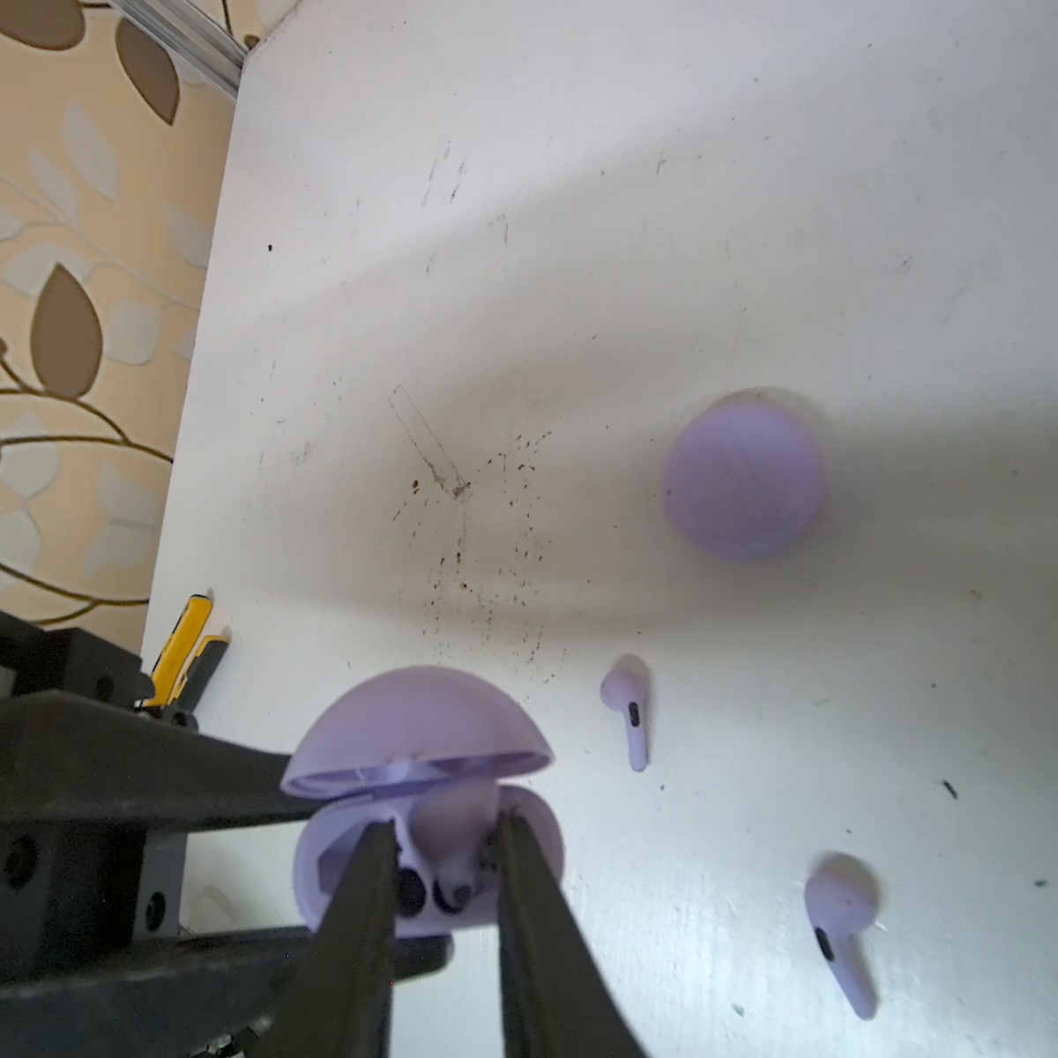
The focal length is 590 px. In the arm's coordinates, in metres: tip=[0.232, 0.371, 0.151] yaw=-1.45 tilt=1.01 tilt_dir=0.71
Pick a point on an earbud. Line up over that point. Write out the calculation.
Earbud: pixel (838, 905)
Spot straight below the gripper: (472, 843)
Error right in the image ≈ 0.029 m
Error up in the image ≈ -0.028 m
Image right, in the arm's axes = (cos(yaw), sin(yaw)) = (cos(-1.45), sin(-1.45)) = (0.121, -0.993)
Image up, in the arm's axes = (-sin(yaw), cos(yaw)) = (0.993, 0.121)
Move = error right × image right + error up × image up = 0.029 × (0.121, -0.993) + (-0.028) × (0.993, 0.121) = (-0.024, -0.032) m
New position = tip + move = (0.232, 0.371) + (-0.024, -0.032) = (0.208, 0.339) m
Length of the move = √((-0.024)² + (-0.032)²) = 0.040 m
Lined up already (within 0.02 m)? 0.040 ≥ 0.02, so no
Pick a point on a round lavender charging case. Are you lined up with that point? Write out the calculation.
Round lavender charging case: pixel (414, 747)
Spot straight below the gripper: (472, 843)
Error right in the image ≈ -0.002 m
Error up in the image ≈ 0.015 m
Image right, in the arm's axes = (cos(yaw), sin(yaw)) = (cos(-1.45), sin(-1.45)) = (0.121, -0.993)
Image up, in the arm's axes = (-sin(yaw), cos(yaw)) = (0.993, 0.121)
Move = error right × image right + error up × image up = -0.002 × (0.121, -0.993) + 0.015 × (0.993, 0.121) = (0.015, 0.004) m
New position = tip + move = (0.232, 0.371) + (0.015, 0.004) = (0.247, 0.375) m
Length of the move = √(0.015² + 0.004²) = 0.016 m
Lined up (within 0.02 m)? 0.016 < 0.02, so yes
